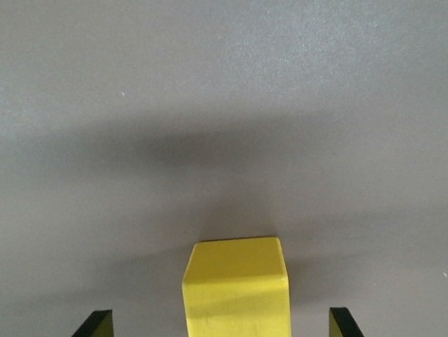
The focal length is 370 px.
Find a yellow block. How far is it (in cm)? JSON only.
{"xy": [236, 291], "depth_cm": 17.0}
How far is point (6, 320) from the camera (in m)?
0.228
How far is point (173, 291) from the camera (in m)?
0.222
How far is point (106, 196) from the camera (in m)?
0.209
